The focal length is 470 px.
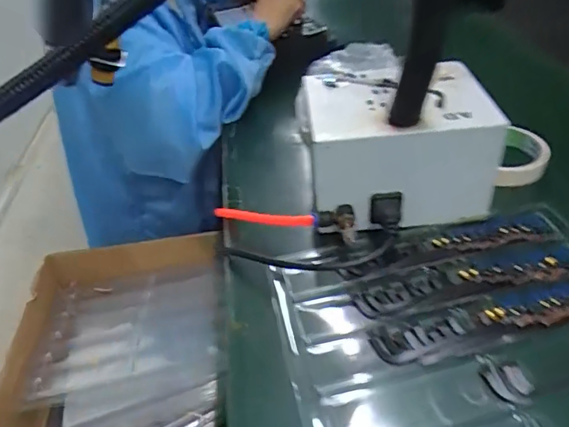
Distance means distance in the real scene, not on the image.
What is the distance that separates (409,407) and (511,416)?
2.48 inches

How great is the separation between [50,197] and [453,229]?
1022mm

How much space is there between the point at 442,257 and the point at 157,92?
396 mm

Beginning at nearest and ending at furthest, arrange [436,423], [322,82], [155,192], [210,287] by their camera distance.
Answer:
[436,423] → [322,82] → [210,287] → [155,192]

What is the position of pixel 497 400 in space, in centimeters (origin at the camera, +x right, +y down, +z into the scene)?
(13.9, 12.2, 30.4)

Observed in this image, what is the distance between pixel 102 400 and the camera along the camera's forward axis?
562 mm

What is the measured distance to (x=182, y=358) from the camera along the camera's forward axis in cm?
59.1

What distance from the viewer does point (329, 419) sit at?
0.306 meters

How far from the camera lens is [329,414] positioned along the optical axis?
309 mm

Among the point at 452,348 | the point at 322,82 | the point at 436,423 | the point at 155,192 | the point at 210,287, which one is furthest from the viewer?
the point at 155,192

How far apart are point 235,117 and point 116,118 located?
152 millimetres

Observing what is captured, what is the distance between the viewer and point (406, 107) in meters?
0.369

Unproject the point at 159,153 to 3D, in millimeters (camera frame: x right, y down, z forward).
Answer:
(-163, -79, 610)

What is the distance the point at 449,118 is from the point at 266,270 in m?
0.200

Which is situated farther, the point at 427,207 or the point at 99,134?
the point at 99,134

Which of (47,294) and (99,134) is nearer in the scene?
(99,134)

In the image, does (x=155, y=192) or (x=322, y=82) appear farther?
(x=155, y=192)

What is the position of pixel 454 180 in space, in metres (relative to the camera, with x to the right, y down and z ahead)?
(0.148, -0.029, 0.405)

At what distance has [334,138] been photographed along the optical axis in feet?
1.244

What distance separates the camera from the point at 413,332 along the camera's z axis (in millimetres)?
350

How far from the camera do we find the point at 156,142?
23.78 inches

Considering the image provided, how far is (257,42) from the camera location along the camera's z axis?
0.643 metres

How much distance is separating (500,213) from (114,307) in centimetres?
55.2
